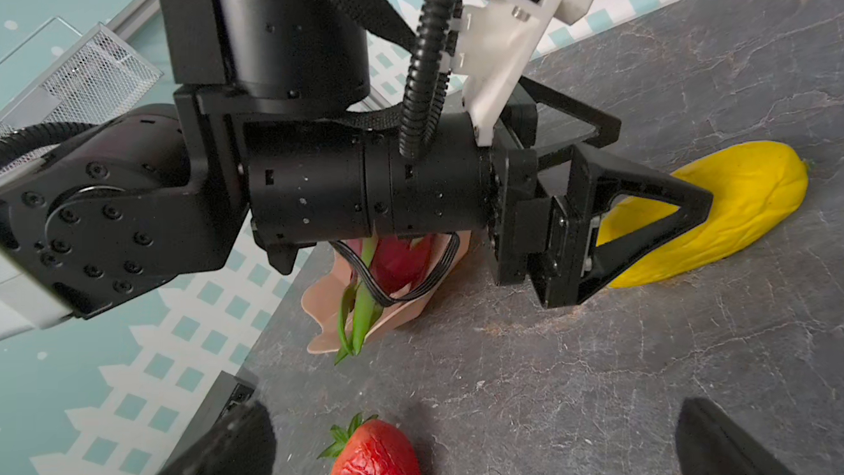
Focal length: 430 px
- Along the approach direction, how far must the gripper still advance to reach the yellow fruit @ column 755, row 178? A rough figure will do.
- 0.13 metres.
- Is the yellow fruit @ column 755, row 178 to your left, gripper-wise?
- No.
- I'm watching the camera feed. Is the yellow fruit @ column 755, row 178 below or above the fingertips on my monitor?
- Above.
